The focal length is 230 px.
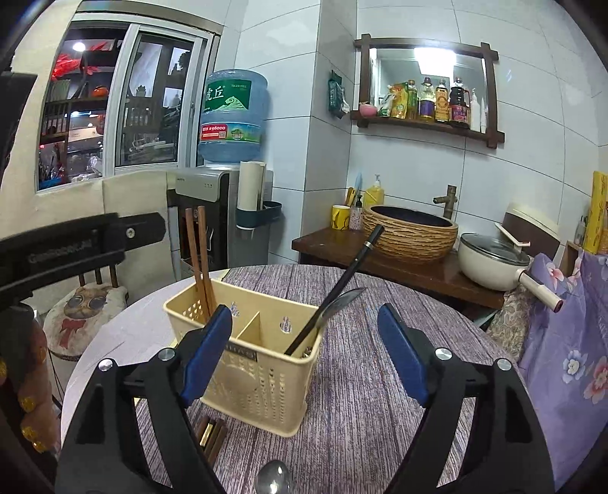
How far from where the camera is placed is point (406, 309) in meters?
0.472

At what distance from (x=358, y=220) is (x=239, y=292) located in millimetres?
882

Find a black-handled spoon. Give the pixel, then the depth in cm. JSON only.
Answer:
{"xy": [334, 296], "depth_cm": 19.6}

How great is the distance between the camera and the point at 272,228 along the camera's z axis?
1.002 metres

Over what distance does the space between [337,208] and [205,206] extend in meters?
0.576

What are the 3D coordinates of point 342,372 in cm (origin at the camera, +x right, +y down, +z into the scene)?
(5.6, 18.7, 30.5)

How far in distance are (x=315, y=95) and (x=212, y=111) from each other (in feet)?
1.300

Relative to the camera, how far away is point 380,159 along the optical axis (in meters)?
1.057

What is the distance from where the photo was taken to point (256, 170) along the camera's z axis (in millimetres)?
724

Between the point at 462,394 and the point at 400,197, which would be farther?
the point at 400,197

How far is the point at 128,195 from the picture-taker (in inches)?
27.87

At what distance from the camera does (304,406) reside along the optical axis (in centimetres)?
23.9

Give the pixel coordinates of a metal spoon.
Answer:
(273,479)

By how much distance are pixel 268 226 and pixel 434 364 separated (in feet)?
3.115

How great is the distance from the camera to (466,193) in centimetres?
86.6

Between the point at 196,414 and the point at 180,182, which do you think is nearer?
the point at 196,414

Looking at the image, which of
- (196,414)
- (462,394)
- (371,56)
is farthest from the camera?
(371,56)

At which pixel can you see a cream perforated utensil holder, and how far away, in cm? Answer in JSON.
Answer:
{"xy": [250, 365], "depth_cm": 16.2}

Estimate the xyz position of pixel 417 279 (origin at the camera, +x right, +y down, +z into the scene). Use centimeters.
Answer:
(34.3, 10.5, 64.5)

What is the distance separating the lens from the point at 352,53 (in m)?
0.902
